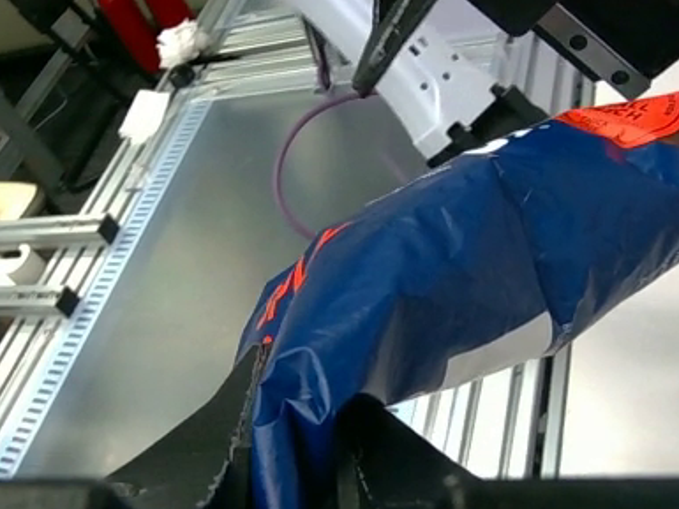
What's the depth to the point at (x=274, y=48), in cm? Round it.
98 centimeters

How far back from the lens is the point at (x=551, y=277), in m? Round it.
0.13 meters

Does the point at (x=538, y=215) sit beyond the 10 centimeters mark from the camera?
Yep

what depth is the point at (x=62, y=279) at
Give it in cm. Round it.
81 centimeters

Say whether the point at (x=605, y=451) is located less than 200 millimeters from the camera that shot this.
Nope

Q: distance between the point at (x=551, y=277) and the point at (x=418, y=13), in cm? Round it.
9 centimeters

